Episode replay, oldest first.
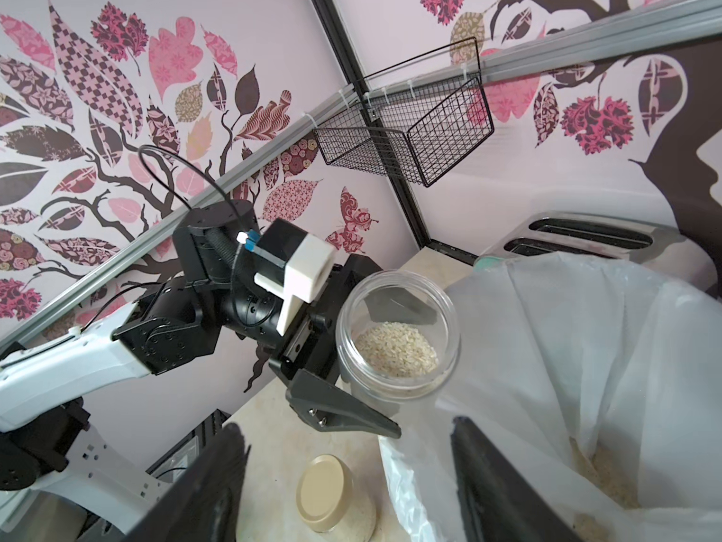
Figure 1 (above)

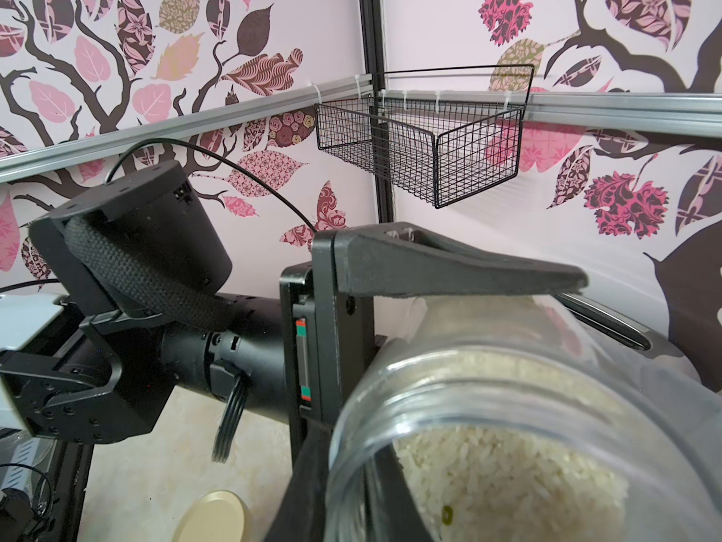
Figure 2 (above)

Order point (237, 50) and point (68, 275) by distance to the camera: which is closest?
Point (68, 275)
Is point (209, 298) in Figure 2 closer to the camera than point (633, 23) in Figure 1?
Yep
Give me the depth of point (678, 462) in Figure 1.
~29.1 cm
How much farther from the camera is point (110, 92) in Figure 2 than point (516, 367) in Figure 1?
10.6 cm
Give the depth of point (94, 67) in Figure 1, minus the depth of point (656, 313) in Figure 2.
10.5 cm
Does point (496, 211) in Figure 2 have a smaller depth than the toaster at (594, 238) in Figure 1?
Nope
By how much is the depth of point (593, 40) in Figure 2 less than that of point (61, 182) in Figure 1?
19.1 cm
